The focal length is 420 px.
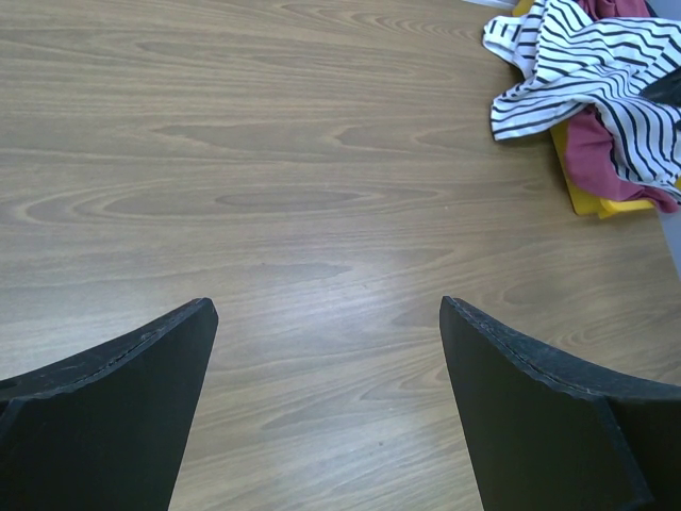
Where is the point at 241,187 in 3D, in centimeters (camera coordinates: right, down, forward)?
(-10.2, -7.3, 41.4)

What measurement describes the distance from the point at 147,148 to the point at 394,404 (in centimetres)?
34.5

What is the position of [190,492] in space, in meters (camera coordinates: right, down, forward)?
(-0.124, 0.187, 0.335)

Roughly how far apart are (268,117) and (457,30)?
33.7cm

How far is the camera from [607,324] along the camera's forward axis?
1.850 ft

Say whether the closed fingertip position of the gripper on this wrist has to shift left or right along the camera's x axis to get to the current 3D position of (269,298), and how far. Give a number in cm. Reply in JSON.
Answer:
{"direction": "left", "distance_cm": 6.5}

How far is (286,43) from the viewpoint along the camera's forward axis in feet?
1.564

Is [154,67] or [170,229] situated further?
[154,67]

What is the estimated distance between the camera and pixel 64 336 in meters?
0.328

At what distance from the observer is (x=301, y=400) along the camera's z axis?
0.386 m

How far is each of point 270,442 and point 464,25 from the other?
1.994 feet

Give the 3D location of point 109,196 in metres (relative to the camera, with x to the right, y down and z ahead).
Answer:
(-0.207, -0.058, 0.365)

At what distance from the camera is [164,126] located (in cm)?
39.9

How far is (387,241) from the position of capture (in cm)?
46.3

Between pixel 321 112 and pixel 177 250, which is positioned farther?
pixel 321 112

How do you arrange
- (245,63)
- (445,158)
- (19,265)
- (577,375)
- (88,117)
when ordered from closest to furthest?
1. (577,375)
2. (19,265)
3. (88,117)
4. (245,63)
5. (445,158)

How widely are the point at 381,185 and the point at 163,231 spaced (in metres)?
0.238

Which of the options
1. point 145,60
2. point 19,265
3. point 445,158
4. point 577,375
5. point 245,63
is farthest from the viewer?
point 445,158

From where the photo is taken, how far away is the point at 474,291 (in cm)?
49.2

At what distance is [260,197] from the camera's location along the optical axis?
1.374 feet

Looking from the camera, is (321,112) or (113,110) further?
(321,112)

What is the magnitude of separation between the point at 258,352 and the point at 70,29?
0.351m

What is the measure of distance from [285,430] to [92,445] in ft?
1.044

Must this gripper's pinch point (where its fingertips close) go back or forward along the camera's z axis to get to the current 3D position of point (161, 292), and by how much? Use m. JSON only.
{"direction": "forward", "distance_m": 0.213}

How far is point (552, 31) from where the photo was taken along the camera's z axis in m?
0.561

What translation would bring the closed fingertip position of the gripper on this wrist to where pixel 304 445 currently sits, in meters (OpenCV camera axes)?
(-0.029, 0.151, 0.227)

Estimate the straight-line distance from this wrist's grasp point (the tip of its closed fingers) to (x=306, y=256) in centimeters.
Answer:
27.6
